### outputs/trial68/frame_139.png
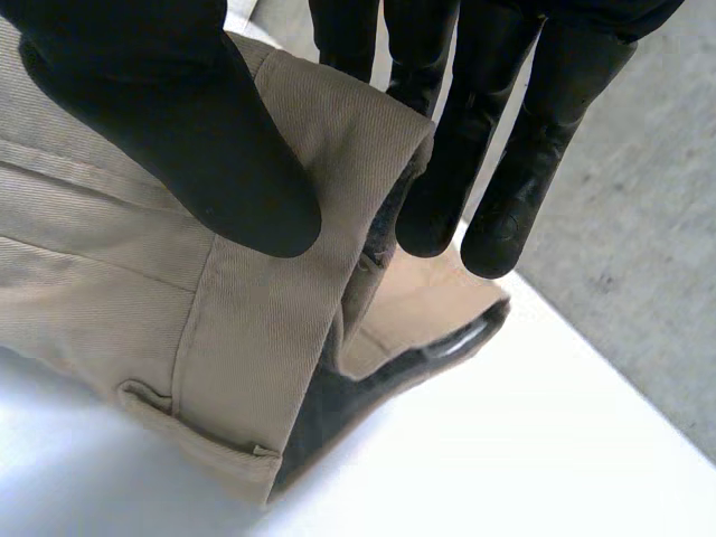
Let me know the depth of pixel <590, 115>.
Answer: 55.9 centimetres.
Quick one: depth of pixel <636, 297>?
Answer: 55.2 centimetres.
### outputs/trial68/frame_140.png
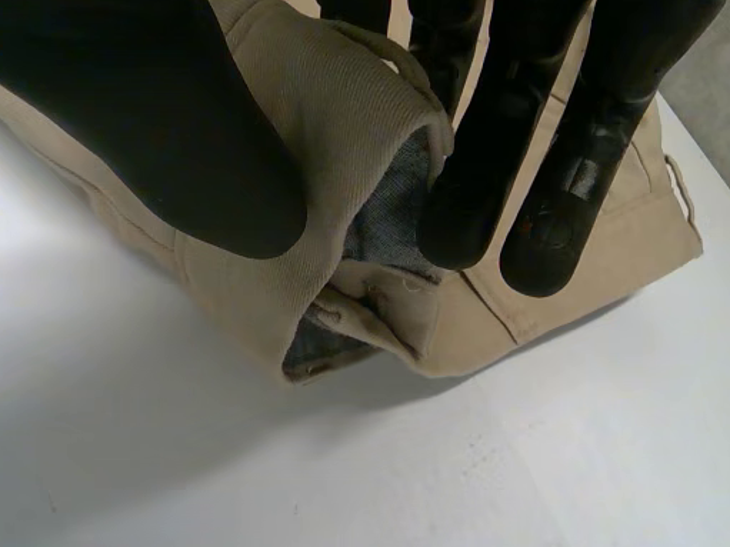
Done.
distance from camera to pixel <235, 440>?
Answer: 16.4 centimetres.
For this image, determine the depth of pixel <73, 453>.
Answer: 13.9 centimetres.
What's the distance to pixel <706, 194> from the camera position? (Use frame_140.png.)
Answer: 57.2 centimetres.
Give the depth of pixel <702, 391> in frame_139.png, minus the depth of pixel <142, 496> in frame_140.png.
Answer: 38.2 centimetres.
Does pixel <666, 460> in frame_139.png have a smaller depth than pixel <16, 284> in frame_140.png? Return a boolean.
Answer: False
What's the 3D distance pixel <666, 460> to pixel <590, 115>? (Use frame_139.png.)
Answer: 40.7 centimetres.
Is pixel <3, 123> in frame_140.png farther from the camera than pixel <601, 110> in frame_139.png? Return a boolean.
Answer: False
